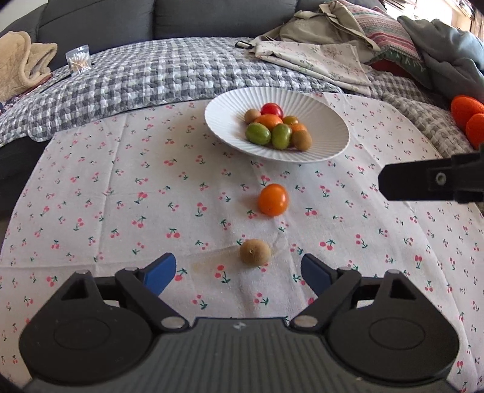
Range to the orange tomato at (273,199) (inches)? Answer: Maybe 9.1 inches.
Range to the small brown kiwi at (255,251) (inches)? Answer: Maybe 7.6 inches.
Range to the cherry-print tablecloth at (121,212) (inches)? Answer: Maybe 9.4 inches.
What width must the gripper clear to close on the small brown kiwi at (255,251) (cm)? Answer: Somewhere near 2.9 centimetres.
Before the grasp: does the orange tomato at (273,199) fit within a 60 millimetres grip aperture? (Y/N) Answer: Y
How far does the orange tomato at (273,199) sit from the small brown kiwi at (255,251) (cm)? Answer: Roughly 6.4 centimetres.
